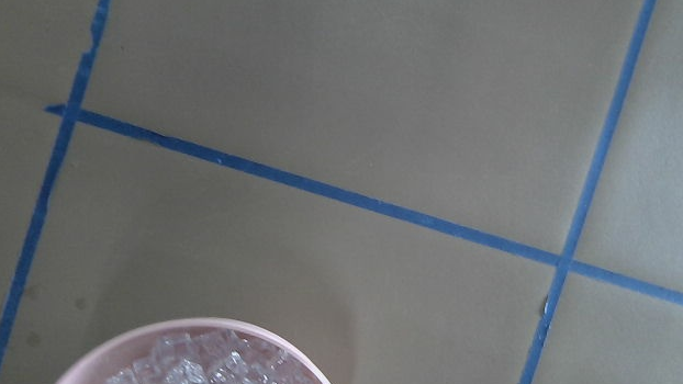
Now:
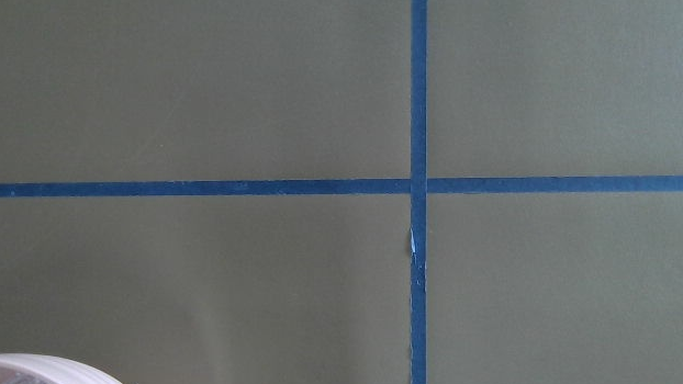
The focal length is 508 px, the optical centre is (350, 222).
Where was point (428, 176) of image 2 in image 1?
[574, 258]
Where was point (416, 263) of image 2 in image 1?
[543, 322]
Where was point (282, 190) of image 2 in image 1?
[459, 233]
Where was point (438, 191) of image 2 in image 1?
[577, 272]
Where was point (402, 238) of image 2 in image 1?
[539, 300]
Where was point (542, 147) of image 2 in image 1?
[660, 262]
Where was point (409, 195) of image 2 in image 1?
[555, 268]
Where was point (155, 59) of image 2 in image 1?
[387, 88]
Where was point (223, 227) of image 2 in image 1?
[401, 249]
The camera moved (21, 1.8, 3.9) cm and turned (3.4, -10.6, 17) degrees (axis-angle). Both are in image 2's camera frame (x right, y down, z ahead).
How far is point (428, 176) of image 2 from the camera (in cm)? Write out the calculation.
Match in image 1: (574, 258)
Lens distortion: small
Corrected for the turn = (574, 258) rotated by (-3.4, 10.6, -17) degrees = (703, 204)
Disparity in x = 703 − 428 = 275 px
Pixels from centre = 703 − 350 = 353 px
Depth = (focal length × move right − pixels from centre × move ahead) ÷ disparity = (508 × 21 − 353 × 3.9) ÷ 275 = (10668 − 1376.7) ÷ 275 = 9291.3 ÷ 275 = 33.8 cm
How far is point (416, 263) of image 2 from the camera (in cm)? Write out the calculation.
Match in image 1: (543, 322)
Lens distortion: small
Corrected for the turn = (543, 322) rotated by (-3.4, 10.6, -17) degrees = (691, 282)
Disparity in x = 691 − 416 = 275 px
Pixels from centre = 691 − 350 = 341 px
Depth = (focal length × move right − pixels from centre × move ahead) ÷ disparity = (508 × 21 − 341 × 3.9) ÷ 275 = (10668 − 1329.9) ÷ 275 = 9338.1 ÷ 275 = 34.0 cm
